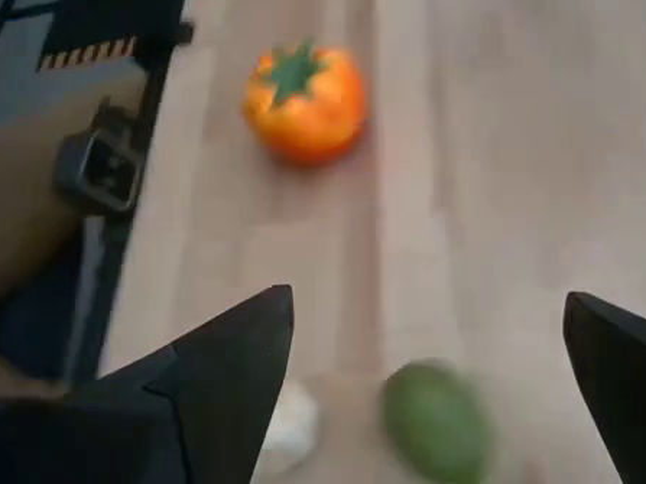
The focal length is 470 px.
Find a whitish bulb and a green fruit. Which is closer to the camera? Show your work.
Whitish bulb: at (292, 432), depth ≈ 23.0 cm
Green fruit: at (437, 424), depth ≈ 20.6 cm
Comparison: 20.6 < 23.0
Answer: green fruit
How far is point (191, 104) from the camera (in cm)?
37.9
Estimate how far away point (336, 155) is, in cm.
31.0
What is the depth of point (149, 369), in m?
0.065
